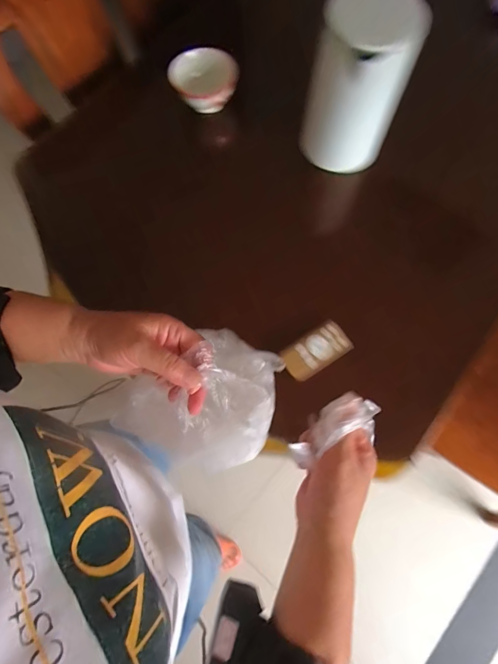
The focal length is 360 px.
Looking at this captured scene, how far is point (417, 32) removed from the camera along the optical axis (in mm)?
469

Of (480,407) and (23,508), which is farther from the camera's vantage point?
(480,407)

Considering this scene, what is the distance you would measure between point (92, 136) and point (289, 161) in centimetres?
48.5

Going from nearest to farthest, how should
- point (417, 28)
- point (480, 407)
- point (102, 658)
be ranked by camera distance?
point (102, 658)
point (417, 28)
point (480, 407)

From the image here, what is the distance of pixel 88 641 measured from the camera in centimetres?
17.7

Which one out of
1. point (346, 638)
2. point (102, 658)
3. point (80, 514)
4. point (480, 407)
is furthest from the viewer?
point (480, 407)

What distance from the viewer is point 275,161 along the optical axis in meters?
0.849

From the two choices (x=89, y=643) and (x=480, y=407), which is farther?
(x=480, y=407)

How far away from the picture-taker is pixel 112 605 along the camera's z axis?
0.198 meters

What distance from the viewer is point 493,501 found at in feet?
3.771

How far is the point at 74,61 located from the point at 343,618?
4.165 ft

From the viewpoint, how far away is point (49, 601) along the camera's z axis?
0.579 ft

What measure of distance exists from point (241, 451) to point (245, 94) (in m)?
1.359

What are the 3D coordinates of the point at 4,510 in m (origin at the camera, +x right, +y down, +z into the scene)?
(-0.124, 0.090, 0.181)

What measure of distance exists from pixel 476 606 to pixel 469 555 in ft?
0.601

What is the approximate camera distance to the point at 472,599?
1.180 m

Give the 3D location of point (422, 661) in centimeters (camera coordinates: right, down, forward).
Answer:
(52.2, 99.0, 107.2)

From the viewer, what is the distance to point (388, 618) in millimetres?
1147

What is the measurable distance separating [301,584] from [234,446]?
14.2cm

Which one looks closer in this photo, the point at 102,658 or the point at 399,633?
the point at 102,658

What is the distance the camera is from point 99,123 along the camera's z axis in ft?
2.856

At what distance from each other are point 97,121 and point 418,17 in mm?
719

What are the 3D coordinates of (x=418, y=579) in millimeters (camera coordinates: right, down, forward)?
(558, 815, 1173)
